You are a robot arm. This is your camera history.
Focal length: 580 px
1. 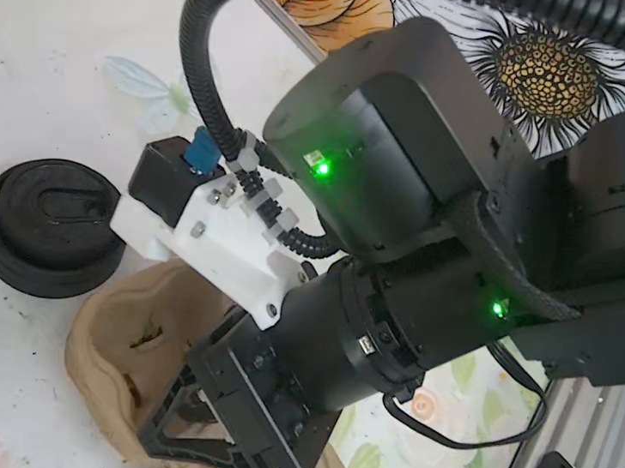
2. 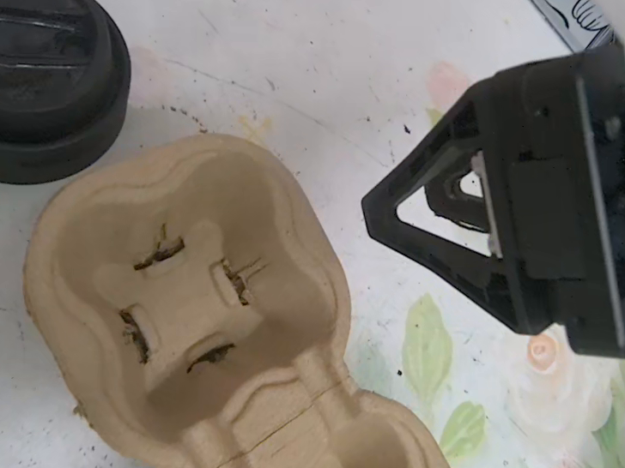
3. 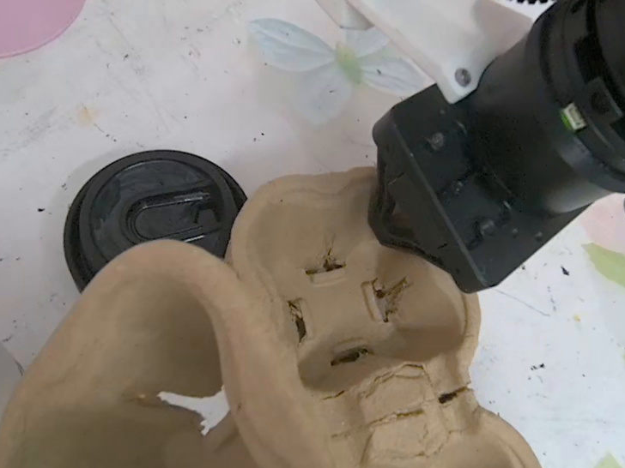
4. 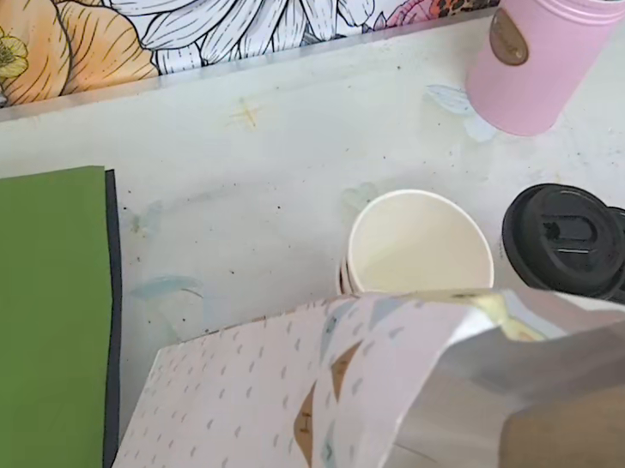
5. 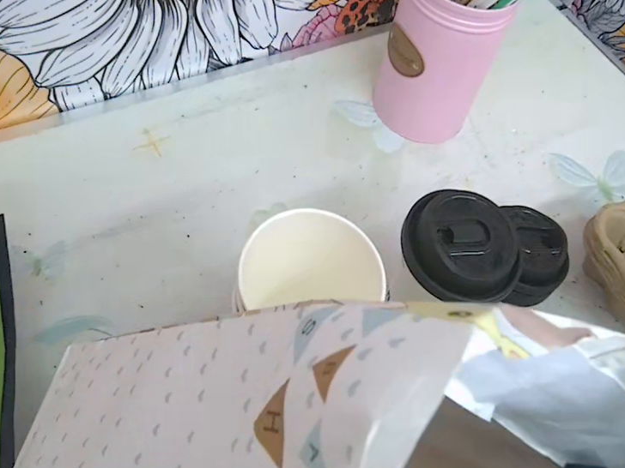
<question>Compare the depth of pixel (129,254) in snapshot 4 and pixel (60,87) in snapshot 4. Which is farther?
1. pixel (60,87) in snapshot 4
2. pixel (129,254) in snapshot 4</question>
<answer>1</answer>
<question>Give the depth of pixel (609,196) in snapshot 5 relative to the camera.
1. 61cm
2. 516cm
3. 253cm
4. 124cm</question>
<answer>1</answer>
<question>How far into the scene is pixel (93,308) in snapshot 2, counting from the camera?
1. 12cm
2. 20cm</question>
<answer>2</answer>
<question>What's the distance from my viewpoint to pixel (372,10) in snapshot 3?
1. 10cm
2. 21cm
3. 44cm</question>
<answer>2</answer>
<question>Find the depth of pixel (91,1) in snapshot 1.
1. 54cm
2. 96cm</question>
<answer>1</answer>
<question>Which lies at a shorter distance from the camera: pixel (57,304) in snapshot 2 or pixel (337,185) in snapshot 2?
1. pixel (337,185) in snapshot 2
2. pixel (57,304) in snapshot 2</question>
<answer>2</answer>
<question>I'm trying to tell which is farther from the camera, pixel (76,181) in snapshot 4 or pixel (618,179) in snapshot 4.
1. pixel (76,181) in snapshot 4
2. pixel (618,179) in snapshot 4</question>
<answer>2</answer>
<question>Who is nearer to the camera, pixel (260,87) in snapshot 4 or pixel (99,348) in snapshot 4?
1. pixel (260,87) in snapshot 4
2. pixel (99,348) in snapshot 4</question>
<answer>2</answer>
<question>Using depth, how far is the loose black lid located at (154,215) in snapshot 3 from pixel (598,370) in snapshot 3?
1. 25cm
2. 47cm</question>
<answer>1</answer>
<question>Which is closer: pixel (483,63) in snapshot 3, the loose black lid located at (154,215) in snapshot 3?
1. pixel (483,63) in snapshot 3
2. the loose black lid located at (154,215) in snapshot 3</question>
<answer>1</answer>
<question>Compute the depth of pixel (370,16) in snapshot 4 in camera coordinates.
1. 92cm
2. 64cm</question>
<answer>2</answer>
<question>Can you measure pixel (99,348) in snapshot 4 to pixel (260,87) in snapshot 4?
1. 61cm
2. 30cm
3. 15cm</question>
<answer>2</answer>
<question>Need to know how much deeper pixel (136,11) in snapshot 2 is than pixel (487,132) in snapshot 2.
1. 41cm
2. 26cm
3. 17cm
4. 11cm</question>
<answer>3</answer>
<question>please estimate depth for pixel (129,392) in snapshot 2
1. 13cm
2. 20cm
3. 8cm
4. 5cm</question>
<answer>2</answer>
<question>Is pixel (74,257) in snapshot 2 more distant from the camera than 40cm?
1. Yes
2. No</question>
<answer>2</answer>
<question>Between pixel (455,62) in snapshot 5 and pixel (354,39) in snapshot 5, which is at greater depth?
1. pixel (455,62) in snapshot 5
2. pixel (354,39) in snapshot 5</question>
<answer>2</answer>
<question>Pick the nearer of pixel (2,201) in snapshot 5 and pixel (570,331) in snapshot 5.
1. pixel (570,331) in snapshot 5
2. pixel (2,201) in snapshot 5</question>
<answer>1</answer>
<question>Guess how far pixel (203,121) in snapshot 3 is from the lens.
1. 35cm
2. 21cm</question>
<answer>1</answer>
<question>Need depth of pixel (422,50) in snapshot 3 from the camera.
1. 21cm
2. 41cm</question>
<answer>1</answer>
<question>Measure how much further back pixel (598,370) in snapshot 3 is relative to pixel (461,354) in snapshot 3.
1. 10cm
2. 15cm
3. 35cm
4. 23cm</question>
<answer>1</answer>
